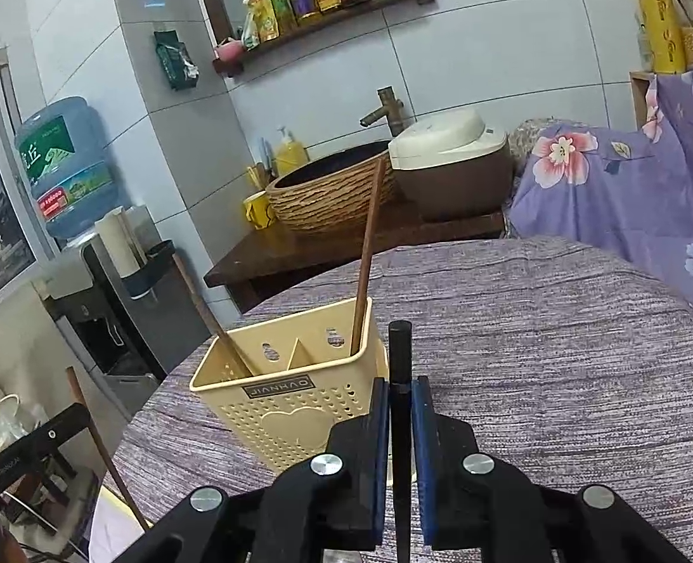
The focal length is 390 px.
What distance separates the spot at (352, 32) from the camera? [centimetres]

about 101.0 cm

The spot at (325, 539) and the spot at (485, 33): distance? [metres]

about 1.198 m

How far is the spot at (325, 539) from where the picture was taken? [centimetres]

about 6.4 cm

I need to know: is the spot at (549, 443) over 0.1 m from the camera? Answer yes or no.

yes

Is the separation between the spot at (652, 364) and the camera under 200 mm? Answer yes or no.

no

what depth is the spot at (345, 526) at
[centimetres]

about 6.3 cm

